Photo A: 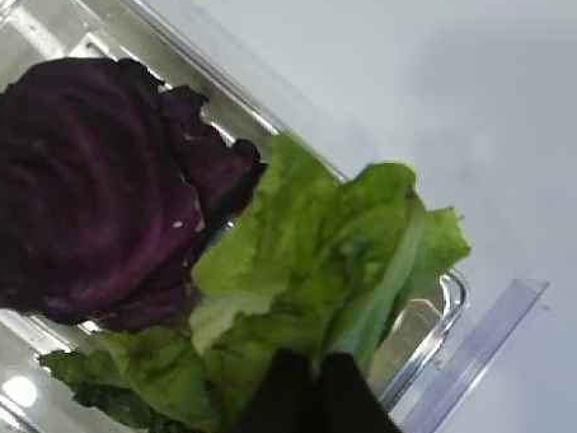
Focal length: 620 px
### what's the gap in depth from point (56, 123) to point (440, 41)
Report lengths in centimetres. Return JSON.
{"value_cm": 5.5}

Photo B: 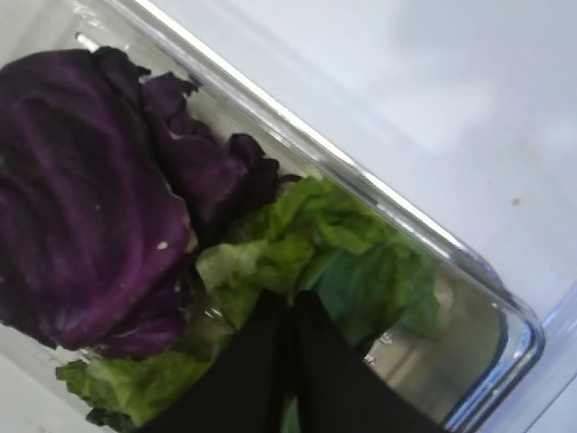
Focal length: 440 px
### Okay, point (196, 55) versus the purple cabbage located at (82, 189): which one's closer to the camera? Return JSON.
{"value": "purple cabbage located at (82, 189)"}

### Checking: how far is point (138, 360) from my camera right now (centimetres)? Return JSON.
{"value_cm": 14.5}

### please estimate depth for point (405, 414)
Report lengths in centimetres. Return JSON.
{"value_cm": 6.5}

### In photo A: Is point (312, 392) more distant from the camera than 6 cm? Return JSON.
{"value": true}

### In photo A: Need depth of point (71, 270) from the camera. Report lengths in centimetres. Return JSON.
{"value_cm": 22.4}

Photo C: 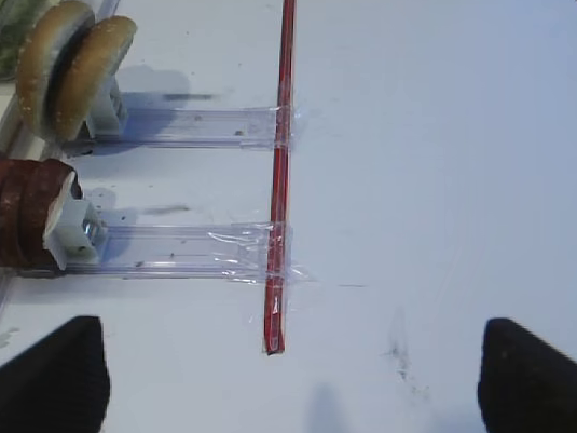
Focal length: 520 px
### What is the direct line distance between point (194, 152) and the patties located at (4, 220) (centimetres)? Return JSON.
{"value_cm": 13.8}

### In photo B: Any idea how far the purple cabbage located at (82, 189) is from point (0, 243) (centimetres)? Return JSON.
{"value_cm": 3.5}

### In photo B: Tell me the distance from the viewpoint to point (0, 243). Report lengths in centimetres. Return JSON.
{"value_cm": 13.9}

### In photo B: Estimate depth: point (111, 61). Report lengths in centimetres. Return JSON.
{"value_cm": 14.6}

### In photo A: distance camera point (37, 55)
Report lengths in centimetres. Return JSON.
{"value_cm": 26.5}

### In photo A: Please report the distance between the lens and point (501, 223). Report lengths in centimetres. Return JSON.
{"value_cm": 28.0}

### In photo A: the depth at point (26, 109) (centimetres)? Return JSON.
{"value_cm": 23.2}

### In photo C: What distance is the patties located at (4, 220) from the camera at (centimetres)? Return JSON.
{"value_cm": 28.5}

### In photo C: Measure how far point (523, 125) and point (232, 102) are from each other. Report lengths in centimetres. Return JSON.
{"value_cm": 22.2}

